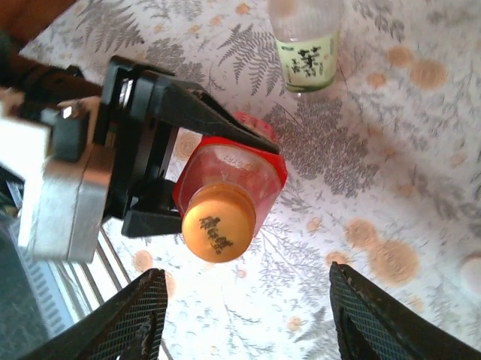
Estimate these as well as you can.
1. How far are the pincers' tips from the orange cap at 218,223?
1.1in.
